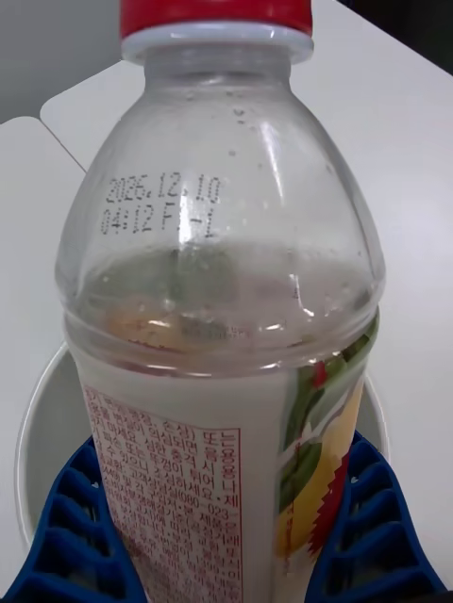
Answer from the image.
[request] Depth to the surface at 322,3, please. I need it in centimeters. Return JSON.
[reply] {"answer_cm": 71.8}
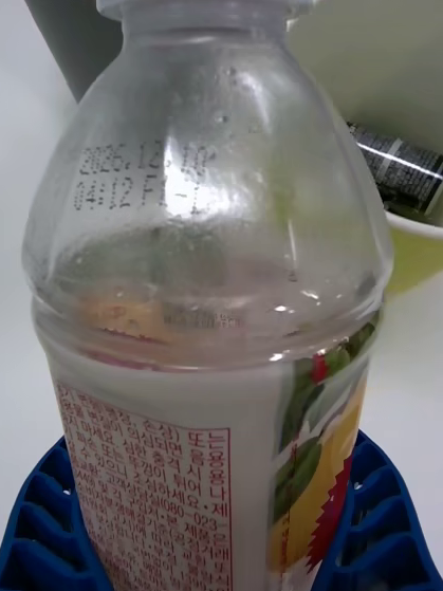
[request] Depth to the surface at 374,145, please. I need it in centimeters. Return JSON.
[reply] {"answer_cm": 36.6}
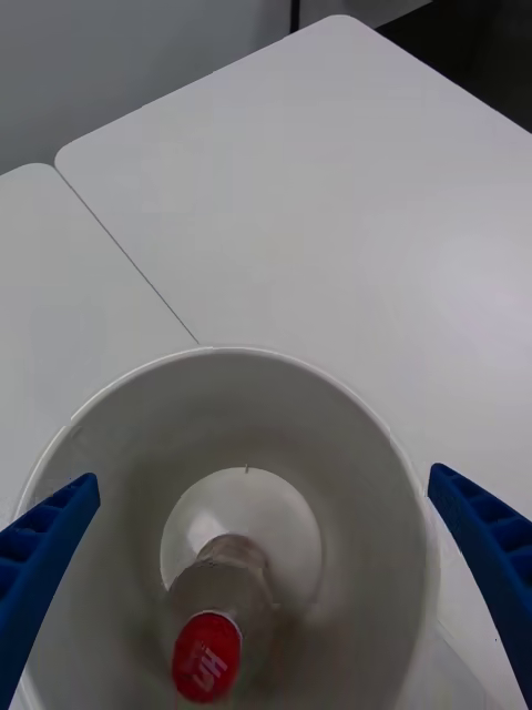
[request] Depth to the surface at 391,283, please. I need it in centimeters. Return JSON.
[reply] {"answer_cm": 53.6}
